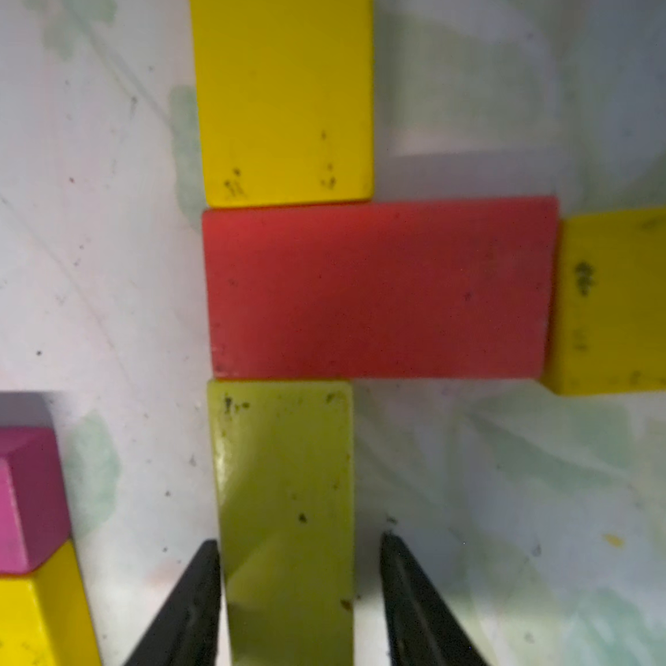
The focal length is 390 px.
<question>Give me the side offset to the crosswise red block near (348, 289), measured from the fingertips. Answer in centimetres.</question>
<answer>About 1.0 centimetres right, I think.</answer>
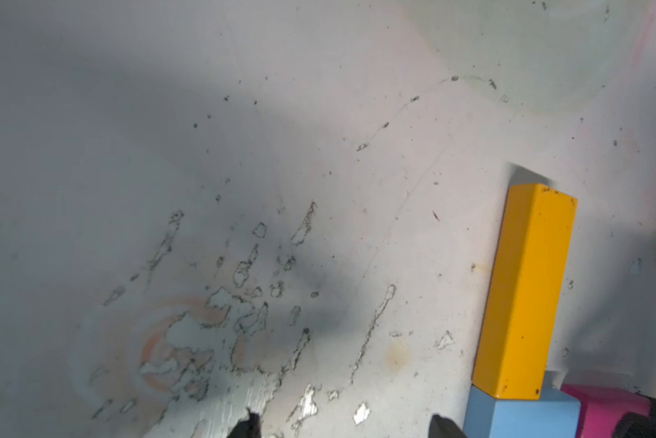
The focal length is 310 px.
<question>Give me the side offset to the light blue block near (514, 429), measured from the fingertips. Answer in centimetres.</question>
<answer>About 7.6 centimetres right, I think.</answer>
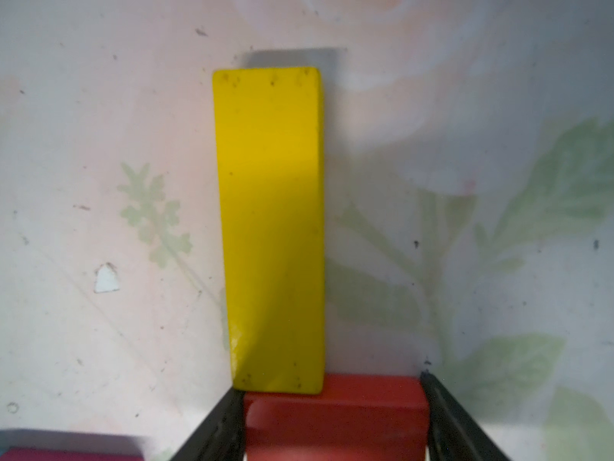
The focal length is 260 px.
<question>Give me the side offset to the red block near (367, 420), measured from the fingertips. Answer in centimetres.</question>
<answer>About 1.2 centimetres right, I think.</answer>
